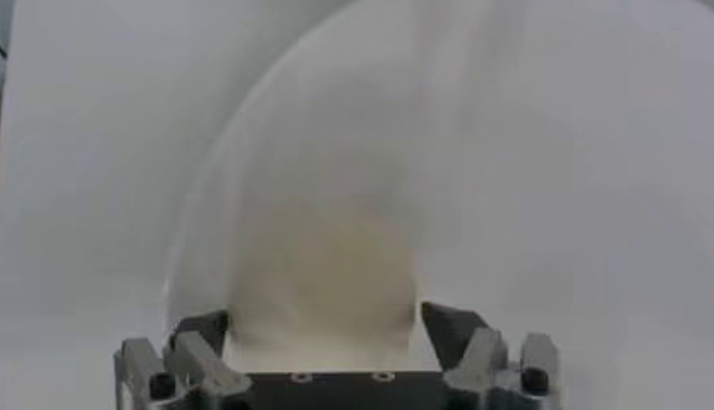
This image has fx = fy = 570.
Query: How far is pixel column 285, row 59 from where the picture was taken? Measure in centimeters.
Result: 21.9 centimeters
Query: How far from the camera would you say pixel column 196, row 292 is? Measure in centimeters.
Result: 22.3 centimeters
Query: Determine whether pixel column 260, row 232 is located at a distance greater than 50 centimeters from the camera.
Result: no
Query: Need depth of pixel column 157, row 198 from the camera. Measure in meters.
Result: 0.235 meters
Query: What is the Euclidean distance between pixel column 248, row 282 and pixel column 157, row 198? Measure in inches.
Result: 2.1 inches
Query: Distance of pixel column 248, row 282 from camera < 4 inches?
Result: no
